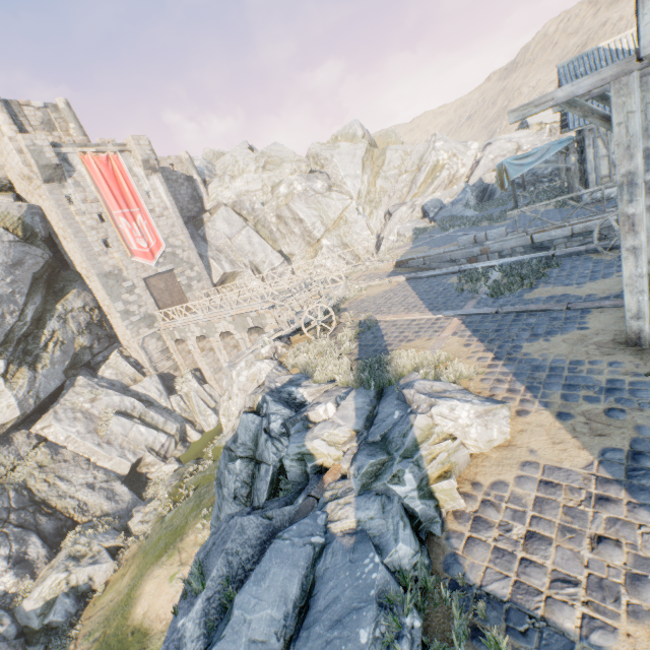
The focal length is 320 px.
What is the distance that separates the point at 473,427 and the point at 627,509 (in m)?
1.62

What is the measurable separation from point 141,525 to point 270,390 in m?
15.8

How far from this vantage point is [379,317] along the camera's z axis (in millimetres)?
10688

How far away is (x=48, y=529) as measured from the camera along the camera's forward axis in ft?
55.3

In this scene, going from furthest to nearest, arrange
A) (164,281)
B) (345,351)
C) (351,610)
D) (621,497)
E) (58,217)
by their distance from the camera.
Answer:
(164,281) > (58,217) > (345,351) > (621,497) > (351,610)

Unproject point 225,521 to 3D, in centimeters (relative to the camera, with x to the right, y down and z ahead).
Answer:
(-148, 294, 487)

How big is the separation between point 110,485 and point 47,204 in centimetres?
1944

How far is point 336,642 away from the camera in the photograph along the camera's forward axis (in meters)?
2.72

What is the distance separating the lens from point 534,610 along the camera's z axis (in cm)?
277

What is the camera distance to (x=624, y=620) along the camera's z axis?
99.9 inches

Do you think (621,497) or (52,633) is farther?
(52,633)

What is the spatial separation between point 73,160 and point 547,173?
3560 centimetres

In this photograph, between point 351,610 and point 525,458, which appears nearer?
point 351,610

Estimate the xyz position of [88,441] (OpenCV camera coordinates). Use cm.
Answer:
(-1484, 731, 2042)

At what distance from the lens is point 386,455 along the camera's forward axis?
4.24m

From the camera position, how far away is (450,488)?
12.7 ft

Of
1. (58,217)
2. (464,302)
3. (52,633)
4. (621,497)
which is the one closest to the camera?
(621,497)

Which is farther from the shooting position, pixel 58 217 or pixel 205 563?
pixel 58 217

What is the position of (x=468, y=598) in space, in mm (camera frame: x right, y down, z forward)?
(1327, 2527, 3000)

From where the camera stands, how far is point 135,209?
2639cm

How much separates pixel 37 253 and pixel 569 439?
97.0 ft

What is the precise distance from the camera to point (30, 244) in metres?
22.0

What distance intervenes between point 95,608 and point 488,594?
18.7 m
